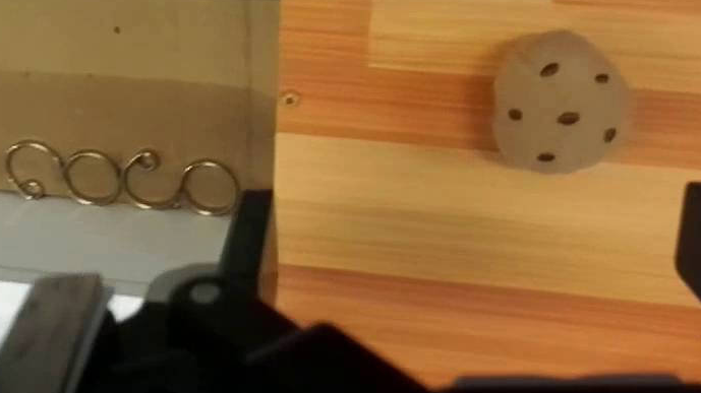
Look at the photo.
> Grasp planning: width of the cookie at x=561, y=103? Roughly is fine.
2 in
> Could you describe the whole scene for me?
A striped wooden surface fills the right side, with a pale, round object with dark spots on it. On the left, a curly piece of metal wire rests against a tan background above a pale grey surface. Dark, blurry parts that look like the gripper cover the bottom edge.
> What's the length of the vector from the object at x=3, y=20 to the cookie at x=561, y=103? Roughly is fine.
12 in
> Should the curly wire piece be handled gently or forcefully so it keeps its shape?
Gently
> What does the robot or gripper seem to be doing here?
Possibly approaching objects; the task isn't clear
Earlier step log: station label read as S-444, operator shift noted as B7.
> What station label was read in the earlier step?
S-444
